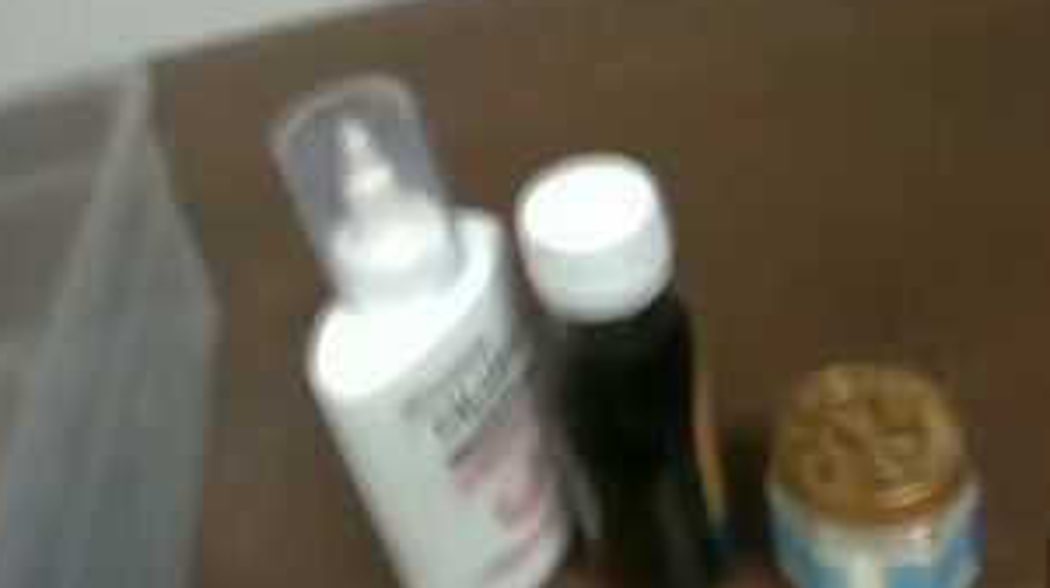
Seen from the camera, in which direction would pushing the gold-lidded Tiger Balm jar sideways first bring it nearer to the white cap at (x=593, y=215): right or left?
Left.
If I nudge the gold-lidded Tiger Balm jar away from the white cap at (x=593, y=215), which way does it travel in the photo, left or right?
Right.
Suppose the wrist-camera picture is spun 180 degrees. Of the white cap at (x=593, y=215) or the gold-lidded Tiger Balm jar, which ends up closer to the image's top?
The gold-lidded Tiger Balm jar.
